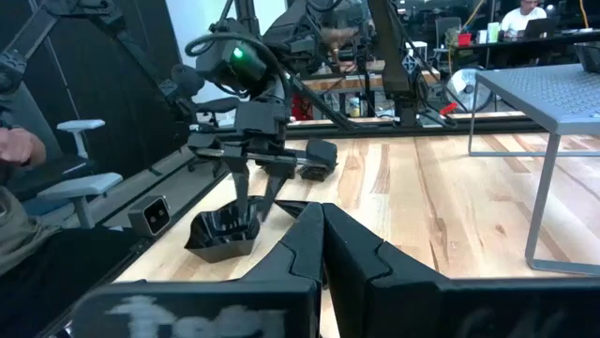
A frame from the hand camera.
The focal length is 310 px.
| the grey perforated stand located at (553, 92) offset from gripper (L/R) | 26.7 centimetres to the right |
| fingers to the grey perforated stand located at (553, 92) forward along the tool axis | 24.3 centimetres |
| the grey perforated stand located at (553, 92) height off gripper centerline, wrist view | 1.9 centimetres up |
